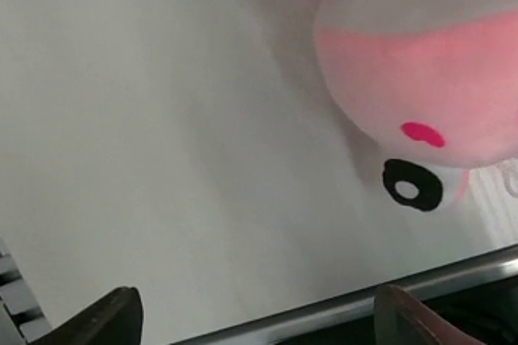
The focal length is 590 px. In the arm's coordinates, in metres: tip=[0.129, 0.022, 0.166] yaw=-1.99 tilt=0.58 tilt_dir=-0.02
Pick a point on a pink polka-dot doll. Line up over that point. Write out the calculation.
Pink polka-dot doll: at (483, 21)
Spot straight below the gripper: (337, 162)
Offset right in the picture ≈ 0.053 m
Offset up in the picture ≈ 0.066 m
Picture right, in the arm's axes = (cos(yaw), sin(yaw)) = (cos(-1.99), sin(-1.99)) = (-0.407, -0.913)
Picture up, in the arm's axes = (-sin(yaw), cos(yaw)) = (0.913, -0.407)
Move = offset right * picture right + offset up * picture up = 0.053 * (-0.407, -0.913) + 0.066 * (0.913, -0.407) = (0.039, -0.075) m
Goal = tip + move = (0.129, 0.022) + (0.039, -0.075) = (0.168, -0.053) m
Distance to move = sqrt(0.039^2 + (-0.075)^2) = 0.085 m
Lined up before the move (within 0.02 m)? 0.085 >= 0.02, so no
